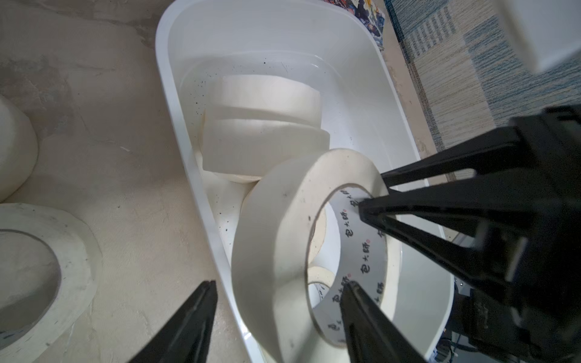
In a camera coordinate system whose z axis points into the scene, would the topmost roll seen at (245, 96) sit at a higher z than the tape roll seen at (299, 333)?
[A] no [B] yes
[B]

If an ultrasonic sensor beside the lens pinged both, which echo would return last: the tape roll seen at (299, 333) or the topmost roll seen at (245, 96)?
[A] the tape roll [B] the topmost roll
[B]

